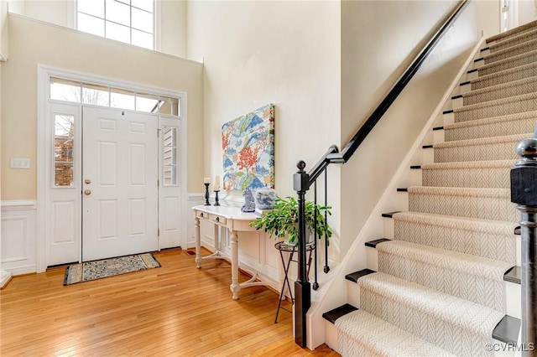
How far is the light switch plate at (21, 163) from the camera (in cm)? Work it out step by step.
Edges: (10, 163), (30, 163)
True size ≈ 22.9 cm
Size in the image = 30 - 10 = 20 px
Focal length ≈ 270 px
Depth = focal length × true size / size in the image = 270 × 22.9 / 20 = 309.1 cm
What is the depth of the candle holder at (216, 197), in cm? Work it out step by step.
Edges: (216, 189), (216, 206)
True size ≈ 21.2 cm
Size in the image = 206 - 189 = 17 px
Depth = focal length × true size / size in the image = 270 × 21.2 / 17 = 336.7 cm
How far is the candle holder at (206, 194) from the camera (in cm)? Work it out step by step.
Edges: (207, 182), (207, 205)
True size ≈ 30.4 cm
Size in the image = 205 - 182 = 23 px
Depth = focal length × true size / size in the image = 270 × 30.4 / 23 = 356.9 cm
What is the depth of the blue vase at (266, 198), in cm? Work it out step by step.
Edges: (265, 186), (265, 210)
True size ≈ 20.4 cm
Size in the image = 210 - 186 = 24 px
Depth = focal length × true size / size in the image = 270 × 20.4 / 24 = 229.5 cm
